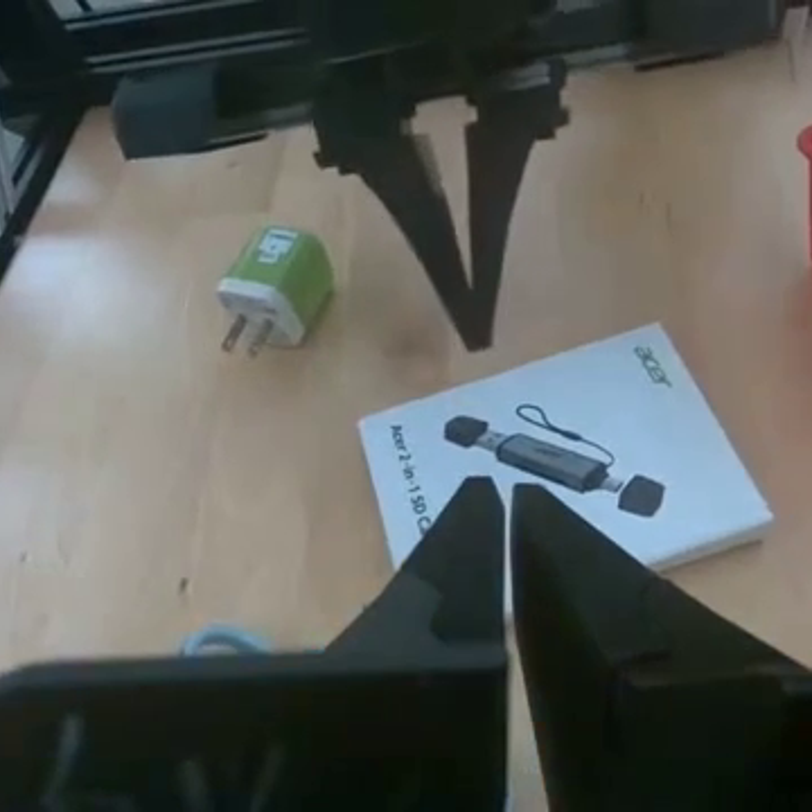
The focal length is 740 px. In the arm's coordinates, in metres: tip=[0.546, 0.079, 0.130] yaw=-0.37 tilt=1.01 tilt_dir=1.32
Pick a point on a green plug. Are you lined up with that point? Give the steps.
Green plug: at (278, 285)
Where the gripper would land if lowered straight down: (573, 738)
Error right in the picture ≈ -0.099 m
Error up in the picture ≈ 0.161 m
Picture right, in the arm's axes = (cos(yaw), sin(yaw)) = (cos(-0.37), sin(-0.37)) = (0.932, -0.362)
Picture up, in the arm's axes = (-sin(yaw), cos(yaw)) = (0.362, 0.932)
Move = error right × picture right + error up × picture up = -0.099 × (0.932, -0.362) + 0.161 × (0.362, 0.932) = (-0.034, 0.186) m
Target = tip + move = (0.546, 0.079) + (-0.034, 0.186) = (0.512, 0.265) m
Length of the move = √((-0.034)² + 0.186²) = 0.189 m
Lined up (within 0.02 m)? 0.189 ≥ 0.02, so no
